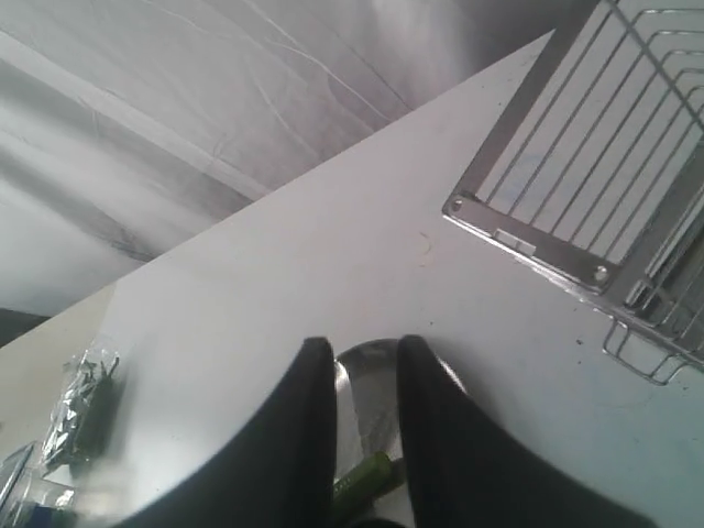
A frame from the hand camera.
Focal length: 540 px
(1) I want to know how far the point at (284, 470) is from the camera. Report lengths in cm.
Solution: The depth is 6.9 centimetres.
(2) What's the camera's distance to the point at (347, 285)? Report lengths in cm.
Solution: Estimated at 64.8 centimetres.
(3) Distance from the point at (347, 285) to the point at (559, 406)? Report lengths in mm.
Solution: Best guess: 299 millimetres.
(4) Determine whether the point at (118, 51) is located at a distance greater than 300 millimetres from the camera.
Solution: yes
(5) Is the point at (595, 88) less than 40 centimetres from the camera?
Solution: no
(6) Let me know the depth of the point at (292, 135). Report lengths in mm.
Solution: It's 922 millimetres away.
